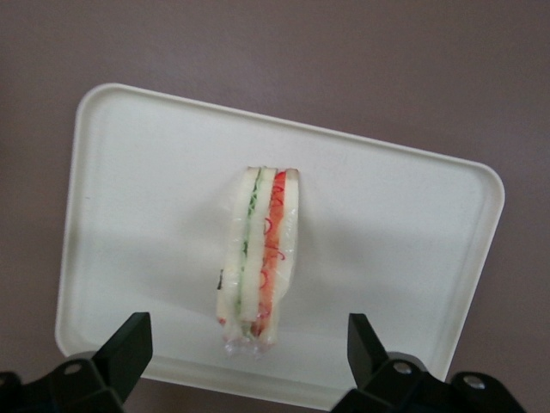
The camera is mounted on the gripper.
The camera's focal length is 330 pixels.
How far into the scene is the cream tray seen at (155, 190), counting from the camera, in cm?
30.3cm
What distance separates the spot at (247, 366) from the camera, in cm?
33.5cm
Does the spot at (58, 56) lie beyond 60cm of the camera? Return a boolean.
False
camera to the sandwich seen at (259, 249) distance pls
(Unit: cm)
23.1cm
